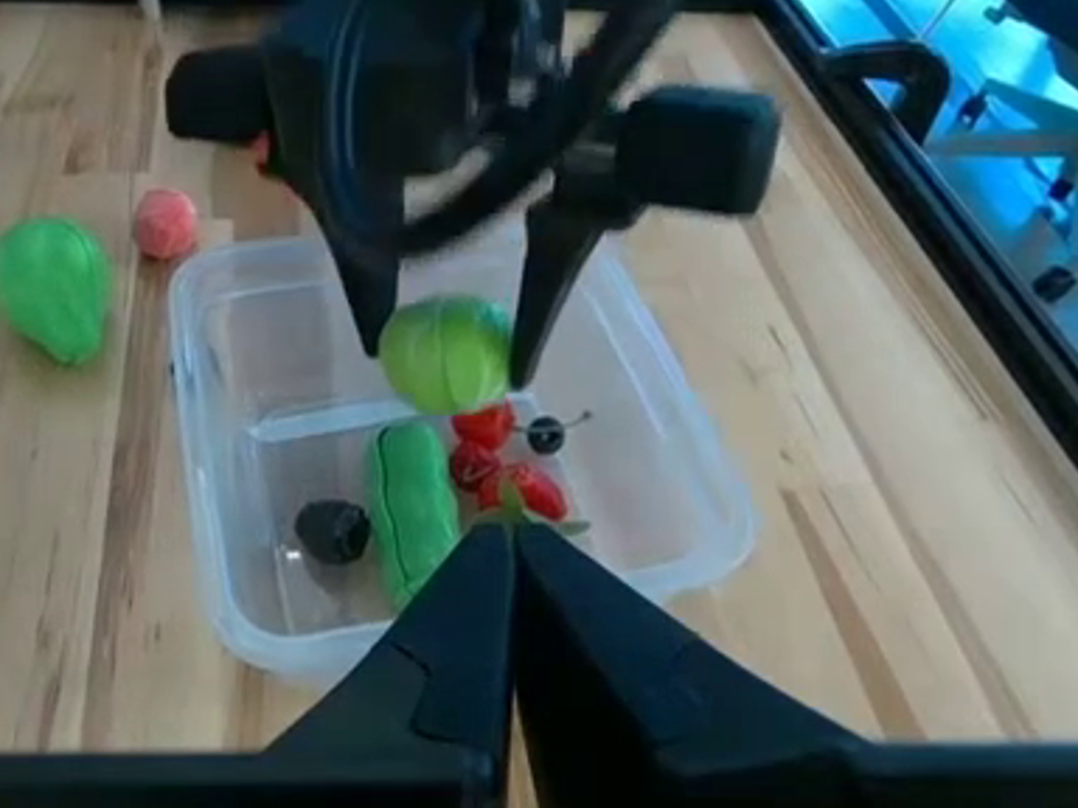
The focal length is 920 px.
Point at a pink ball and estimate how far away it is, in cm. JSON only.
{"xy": [164, 211], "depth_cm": 42.1}
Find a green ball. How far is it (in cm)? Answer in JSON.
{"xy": [444, 343], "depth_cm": 31.7}
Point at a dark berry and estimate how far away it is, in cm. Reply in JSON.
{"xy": [332, 520], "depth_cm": 32.7}
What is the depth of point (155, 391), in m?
0.38
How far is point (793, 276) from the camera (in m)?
0.47
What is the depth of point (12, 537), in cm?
33.4
